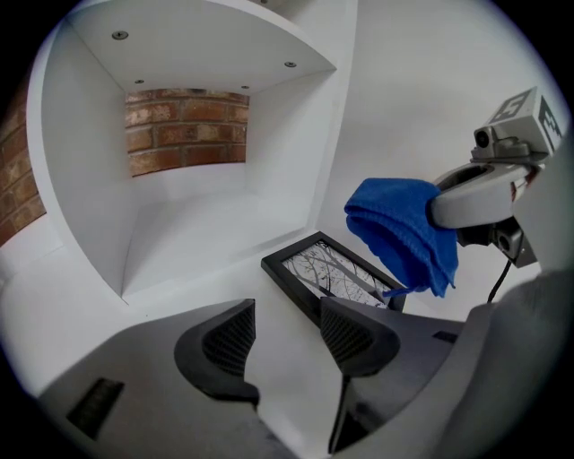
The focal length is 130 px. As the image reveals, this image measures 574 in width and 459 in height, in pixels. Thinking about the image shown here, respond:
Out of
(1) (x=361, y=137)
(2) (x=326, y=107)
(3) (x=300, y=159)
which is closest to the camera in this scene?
(2) (x=326, y=107)

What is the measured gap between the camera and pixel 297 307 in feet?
0.418

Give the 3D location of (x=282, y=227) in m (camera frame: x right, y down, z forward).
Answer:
(-0.006, -0.003, 0.220)

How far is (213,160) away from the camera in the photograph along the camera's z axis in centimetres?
33.2

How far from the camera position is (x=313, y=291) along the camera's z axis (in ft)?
0.430

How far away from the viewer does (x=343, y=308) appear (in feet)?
0.210

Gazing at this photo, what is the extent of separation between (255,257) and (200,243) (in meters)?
0.075

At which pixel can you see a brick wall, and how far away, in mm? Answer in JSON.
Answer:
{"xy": [184, 130], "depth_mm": 242}

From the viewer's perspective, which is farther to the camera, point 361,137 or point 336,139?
point 361,137

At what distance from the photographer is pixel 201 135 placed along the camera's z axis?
0.277 meters

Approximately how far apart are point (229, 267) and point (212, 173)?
24.1 cm

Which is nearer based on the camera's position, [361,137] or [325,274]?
[325,274]

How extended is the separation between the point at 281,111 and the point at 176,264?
0.898 ft

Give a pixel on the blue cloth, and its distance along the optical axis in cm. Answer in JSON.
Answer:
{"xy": [404, 234], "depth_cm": 7.9}

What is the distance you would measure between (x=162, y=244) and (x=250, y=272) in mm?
127

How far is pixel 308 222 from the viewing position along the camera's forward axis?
22.7 cm

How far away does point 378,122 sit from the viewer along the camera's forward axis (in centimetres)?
31.1

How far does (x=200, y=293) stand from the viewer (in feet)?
0.360

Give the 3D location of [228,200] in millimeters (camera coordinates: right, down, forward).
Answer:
(-127, -63, 277)
